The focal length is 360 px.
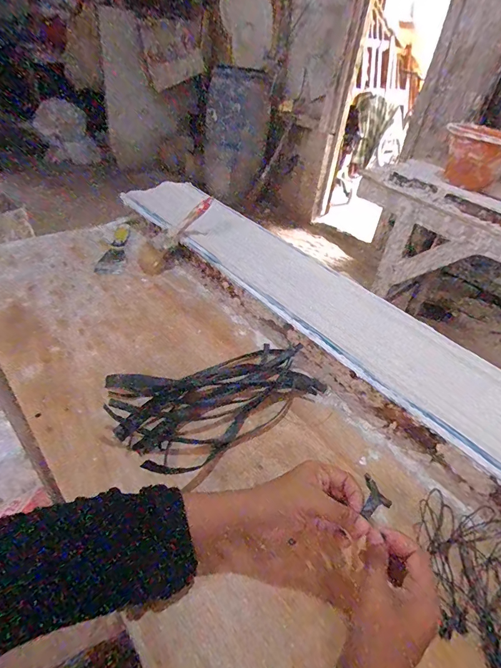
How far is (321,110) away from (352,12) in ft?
1.716

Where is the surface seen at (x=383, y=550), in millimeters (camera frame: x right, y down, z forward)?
(119, 194, 322)

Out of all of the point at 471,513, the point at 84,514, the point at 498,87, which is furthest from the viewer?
the point at 498,87

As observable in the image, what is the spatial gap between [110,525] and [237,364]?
288mm

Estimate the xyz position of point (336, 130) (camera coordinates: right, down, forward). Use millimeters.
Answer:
(603, -1429, 2539)

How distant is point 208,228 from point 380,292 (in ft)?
3.505

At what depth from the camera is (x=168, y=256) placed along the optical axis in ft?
2.562

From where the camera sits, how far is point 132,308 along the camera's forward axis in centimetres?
67.7

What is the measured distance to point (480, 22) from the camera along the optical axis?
1.606 m

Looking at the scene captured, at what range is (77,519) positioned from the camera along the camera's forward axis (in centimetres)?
34.4

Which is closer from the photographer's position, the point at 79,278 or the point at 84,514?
the point at 84,514

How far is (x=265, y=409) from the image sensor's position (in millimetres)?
527

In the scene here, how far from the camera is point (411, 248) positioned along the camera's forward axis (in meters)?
1.393

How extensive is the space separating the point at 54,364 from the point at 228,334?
281 millimetres

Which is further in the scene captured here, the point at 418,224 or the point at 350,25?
the point at 350,25

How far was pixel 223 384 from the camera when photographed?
1.780ft

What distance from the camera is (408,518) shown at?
0.428 meters

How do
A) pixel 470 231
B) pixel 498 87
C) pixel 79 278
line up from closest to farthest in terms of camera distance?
pixel 79 278
pixel 470 231
pixel 498 87

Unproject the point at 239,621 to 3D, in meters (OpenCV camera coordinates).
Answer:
(-0.010, 0.270, 0.339)

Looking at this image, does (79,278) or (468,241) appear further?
(468,241)

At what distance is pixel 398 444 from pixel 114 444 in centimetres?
38.3

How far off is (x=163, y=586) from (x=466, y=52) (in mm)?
2328

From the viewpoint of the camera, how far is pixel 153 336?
622 millimetres
